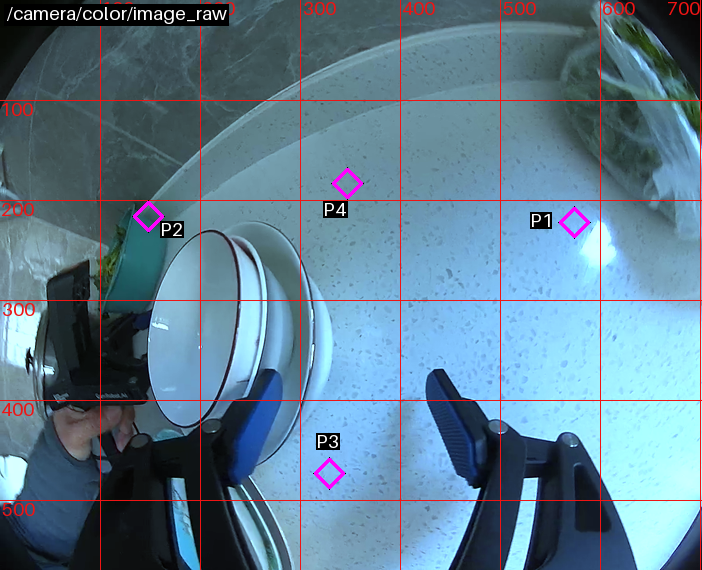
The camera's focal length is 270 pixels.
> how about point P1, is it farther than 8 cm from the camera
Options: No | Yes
Yes
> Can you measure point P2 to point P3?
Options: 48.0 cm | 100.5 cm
48.0 cm
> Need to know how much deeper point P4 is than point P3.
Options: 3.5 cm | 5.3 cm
5.3 cm
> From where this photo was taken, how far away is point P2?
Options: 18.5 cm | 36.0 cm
36.0 cm
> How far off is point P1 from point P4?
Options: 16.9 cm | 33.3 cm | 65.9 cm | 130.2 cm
16.9 cm
